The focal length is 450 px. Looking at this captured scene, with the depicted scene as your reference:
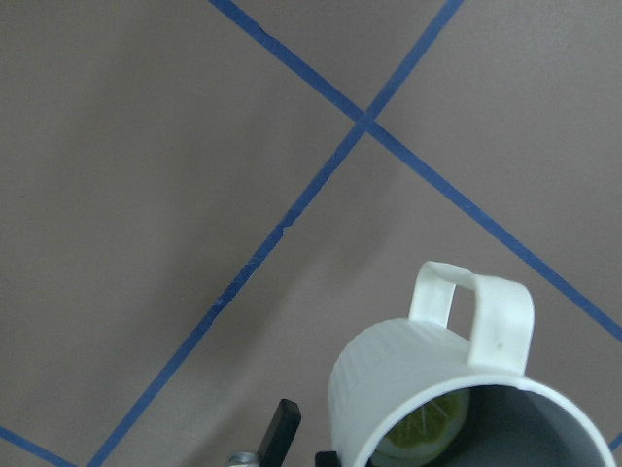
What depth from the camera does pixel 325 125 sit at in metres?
0.337

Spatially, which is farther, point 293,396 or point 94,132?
point 293,396

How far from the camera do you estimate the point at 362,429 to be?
0.147 meters

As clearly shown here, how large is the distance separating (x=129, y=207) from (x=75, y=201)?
4.0 cm

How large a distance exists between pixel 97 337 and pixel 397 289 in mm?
248

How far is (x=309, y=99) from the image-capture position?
1.088 feet

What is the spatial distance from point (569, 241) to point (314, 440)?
279mm

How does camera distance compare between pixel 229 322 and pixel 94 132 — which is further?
pixel 229 322

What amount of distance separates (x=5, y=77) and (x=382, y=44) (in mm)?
266

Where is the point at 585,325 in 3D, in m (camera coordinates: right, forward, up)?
(0.242, 0.398, -0.079)

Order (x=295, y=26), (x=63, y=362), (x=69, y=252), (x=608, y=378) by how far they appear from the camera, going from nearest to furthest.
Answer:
(x=295, y=26), (x=69, y=252), (x=63, y=362), (x=608, y=378)

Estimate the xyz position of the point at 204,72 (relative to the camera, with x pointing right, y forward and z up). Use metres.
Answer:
(-0.076, 0.322, 0.116)

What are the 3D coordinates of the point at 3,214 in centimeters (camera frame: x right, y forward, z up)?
(-23.0, 33.6, 1.6)

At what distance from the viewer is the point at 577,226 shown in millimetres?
373

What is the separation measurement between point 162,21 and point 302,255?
0.196 meters

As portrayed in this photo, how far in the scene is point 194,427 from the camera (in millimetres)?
395

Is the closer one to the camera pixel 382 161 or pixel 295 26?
pixel 295 26

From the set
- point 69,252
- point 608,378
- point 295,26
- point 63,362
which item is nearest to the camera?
point 295,26

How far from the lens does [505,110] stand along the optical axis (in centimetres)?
34.4

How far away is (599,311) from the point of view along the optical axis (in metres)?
0.396

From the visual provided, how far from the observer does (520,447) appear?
0.176 m

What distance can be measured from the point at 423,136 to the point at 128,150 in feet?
0.721

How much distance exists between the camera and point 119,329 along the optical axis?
0.366 m
